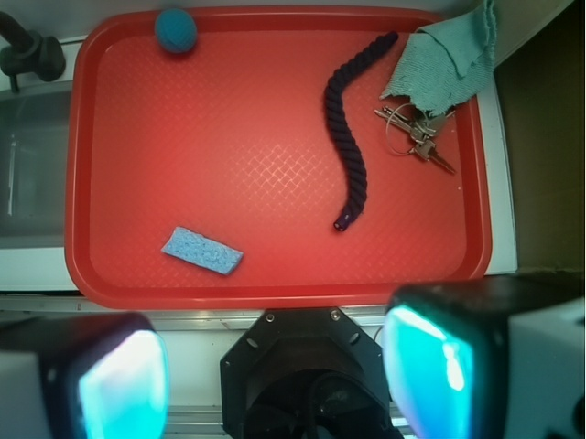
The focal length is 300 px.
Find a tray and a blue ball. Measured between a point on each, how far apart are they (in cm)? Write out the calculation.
Tray: at (274, 136), depth ≈ 30.7 cm
Blue ball: at (175, 30), depth ≈ 28.2 cm
Gap in the image plane ≈ 13.8 cm
Depth gap = 30.7 − 28.2 = 2.5 cm
Total distance = √(gap in the image plane² + depth gap²) = √(13.8² + 2.5²) = 14.0 cm
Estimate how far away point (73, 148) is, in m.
0.289
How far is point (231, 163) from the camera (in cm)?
30.4
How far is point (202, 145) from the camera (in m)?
0.305
